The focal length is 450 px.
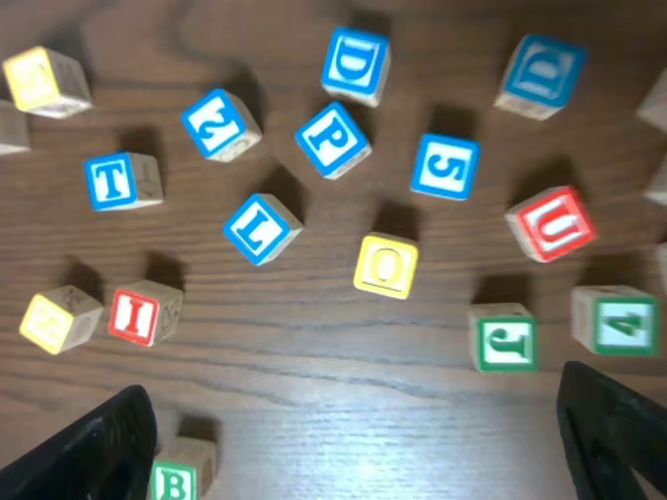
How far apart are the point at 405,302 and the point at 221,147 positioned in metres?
0.140

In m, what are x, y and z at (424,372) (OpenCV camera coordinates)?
(0.056, 0.076, 0.277)

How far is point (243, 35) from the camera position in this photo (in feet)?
0.903

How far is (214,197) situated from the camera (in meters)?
0.289

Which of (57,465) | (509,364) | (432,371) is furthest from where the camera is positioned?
(432,371)

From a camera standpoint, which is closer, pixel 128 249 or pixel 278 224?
pixel 278 224

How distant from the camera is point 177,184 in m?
0.293

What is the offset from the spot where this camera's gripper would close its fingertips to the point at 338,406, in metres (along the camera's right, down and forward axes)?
(0.002, 0.066, 0.194)

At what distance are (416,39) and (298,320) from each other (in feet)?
0.600

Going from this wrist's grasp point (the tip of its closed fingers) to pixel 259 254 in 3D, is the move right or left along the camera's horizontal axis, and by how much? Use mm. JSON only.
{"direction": "left", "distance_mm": 43}

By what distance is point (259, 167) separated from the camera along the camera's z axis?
0.926ft

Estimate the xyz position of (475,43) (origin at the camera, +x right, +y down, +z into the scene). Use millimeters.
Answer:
(81, -117, 252)

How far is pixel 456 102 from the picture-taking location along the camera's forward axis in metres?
0.257

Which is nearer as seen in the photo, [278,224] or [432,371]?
[278,224]

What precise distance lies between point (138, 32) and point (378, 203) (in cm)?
18.9

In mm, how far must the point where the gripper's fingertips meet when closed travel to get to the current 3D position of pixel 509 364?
172

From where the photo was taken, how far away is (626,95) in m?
0.241

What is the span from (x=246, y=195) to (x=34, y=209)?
0.156 meters

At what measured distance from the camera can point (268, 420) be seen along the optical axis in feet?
0.980

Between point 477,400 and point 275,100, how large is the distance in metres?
0.221

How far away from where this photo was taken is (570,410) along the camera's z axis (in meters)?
0.088

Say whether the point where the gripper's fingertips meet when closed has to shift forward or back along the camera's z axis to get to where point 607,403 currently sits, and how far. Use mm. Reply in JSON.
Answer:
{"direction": "back", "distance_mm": 19}

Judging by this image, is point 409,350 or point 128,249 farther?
point 128,249

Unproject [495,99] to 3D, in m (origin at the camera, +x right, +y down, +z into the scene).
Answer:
(0.092, -0.086, 0.253)

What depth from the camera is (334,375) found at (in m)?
0.288

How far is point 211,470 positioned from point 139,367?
8.5 centimetres

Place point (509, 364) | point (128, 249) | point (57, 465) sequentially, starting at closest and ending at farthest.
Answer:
point (57, 465) < point (509, 364) < point (128, 249)
